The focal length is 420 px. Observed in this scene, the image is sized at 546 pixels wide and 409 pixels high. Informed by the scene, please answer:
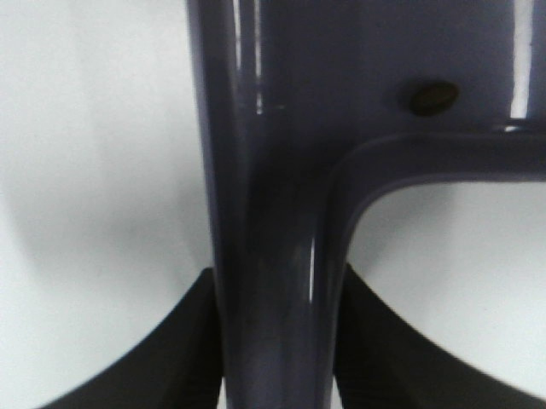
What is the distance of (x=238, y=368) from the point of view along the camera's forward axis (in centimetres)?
12.4

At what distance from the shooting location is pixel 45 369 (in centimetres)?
14.0

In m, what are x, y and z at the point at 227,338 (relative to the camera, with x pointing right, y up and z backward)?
(-0.012, -0.043, -0.118)

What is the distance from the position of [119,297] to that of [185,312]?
43 mm

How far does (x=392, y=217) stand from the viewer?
11.3 centimetres

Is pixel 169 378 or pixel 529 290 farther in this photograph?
pixel 529 290

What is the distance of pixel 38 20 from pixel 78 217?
0.05 metres

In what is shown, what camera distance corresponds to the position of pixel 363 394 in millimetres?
89

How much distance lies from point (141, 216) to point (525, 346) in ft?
0.39

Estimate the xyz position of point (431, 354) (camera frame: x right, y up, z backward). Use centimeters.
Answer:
(2.8, -3.0, -7.5)

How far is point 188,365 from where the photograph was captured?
0.07 m

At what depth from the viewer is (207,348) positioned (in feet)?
0.31

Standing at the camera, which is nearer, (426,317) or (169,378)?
(169,378)

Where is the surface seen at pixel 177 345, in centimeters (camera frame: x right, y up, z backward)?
(-1.8, -3.0, -7.9)

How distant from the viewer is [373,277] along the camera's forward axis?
120mm

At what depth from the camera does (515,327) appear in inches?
4.94

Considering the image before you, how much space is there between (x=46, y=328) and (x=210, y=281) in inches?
2.47

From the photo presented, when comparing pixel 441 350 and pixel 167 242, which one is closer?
pixel 441 350

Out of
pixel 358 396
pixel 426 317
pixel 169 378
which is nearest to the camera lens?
pixel 169 378

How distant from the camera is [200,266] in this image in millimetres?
119

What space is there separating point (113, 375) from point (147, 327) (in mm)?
62

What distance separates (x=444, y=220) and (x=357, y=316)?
4.0cm

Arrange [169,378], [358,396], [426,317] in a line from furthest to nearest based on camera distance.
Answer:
[426,317] → [358,396] → [169,378]
